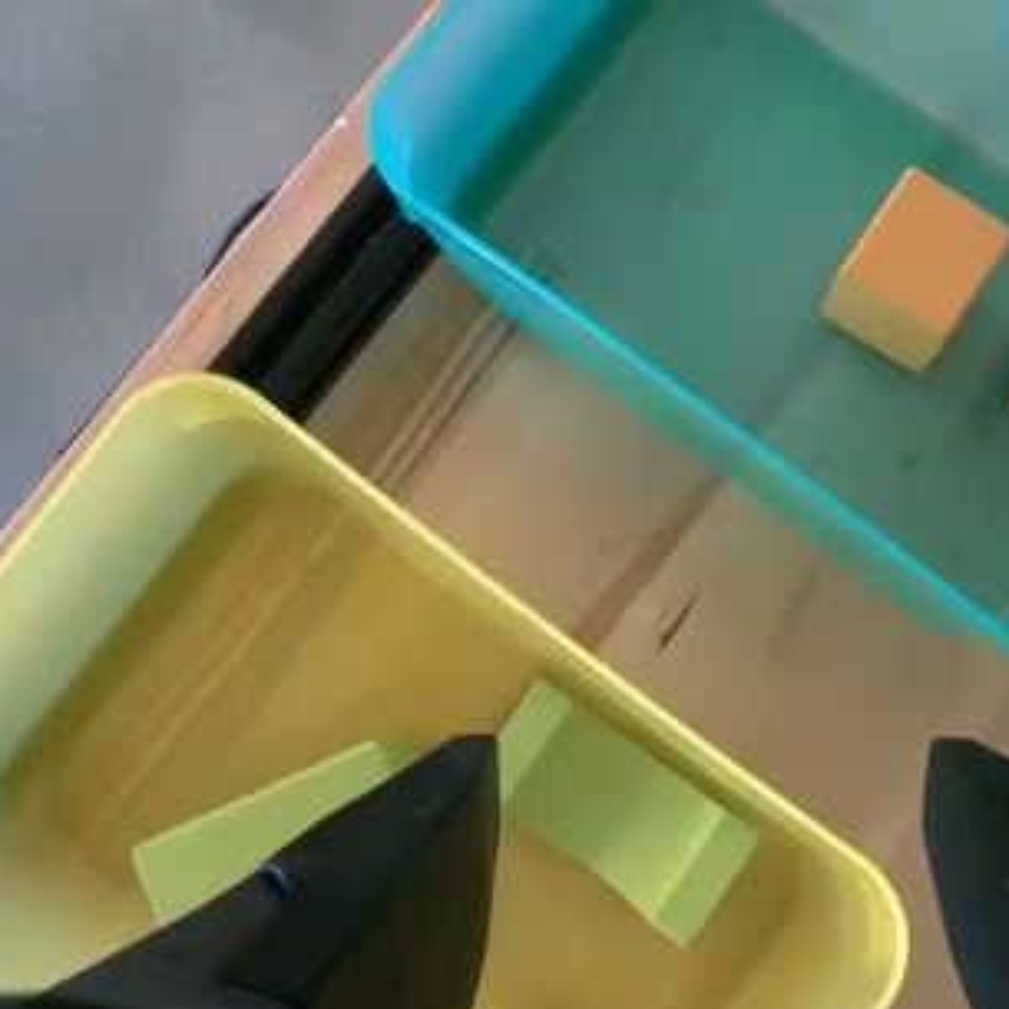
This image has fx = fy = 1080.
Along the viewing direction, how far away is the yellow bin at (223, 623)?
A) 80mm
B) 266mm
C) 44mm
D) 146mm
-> B
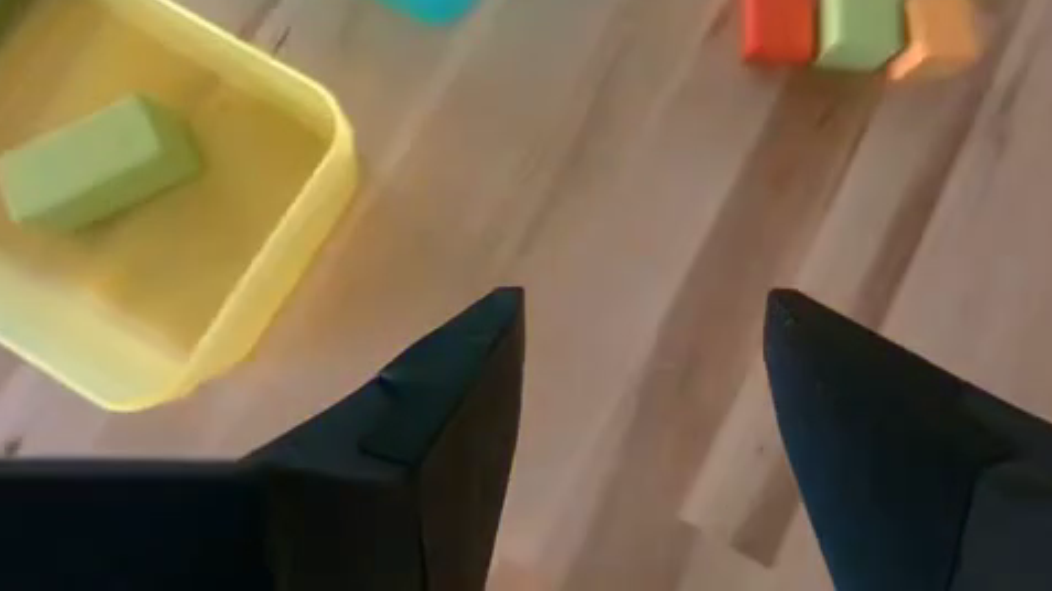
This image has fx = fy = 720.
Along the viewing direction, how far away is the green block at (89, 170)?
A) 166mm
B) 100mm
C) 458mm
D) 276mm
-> D
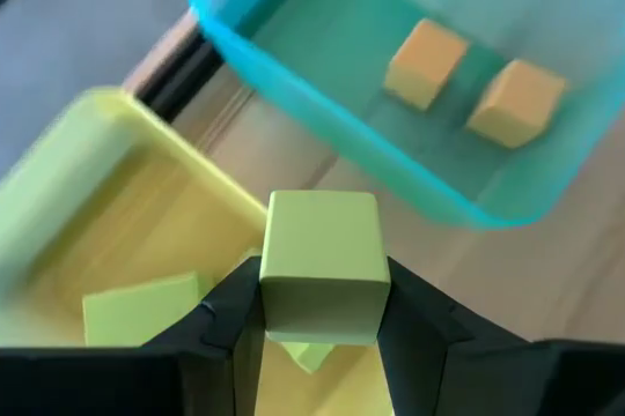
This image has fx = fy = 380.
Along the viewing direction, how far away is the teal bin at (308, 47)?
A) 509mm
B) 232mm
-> B
